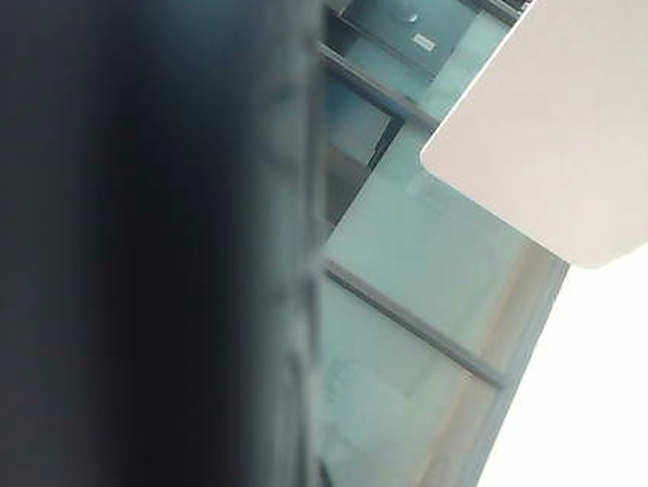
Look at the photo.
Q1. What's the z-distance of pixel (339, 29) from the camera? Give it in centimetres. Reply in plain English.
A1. The range from the camera to pixel (339, 29) is 380.3 cm.

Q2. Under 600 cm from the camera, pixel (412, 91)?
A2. yep

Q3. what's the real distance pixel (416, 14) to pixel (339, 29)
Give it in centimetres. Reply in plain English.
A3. Taking depth into account, pixel (416, 14) and pixel (339, 29) are 44.1 cm apart.

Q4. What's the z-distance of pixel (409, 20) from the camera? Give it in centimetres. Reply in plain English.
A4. The range from the camera to pixel (409, 20) is 380.3 cm.

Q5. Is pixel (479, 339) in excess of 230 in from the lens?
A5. nope

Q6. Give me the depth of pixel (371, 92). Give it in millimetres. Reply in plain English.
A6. In camera coordinates, pixel (371, 92) has a depth of 3752 mm.

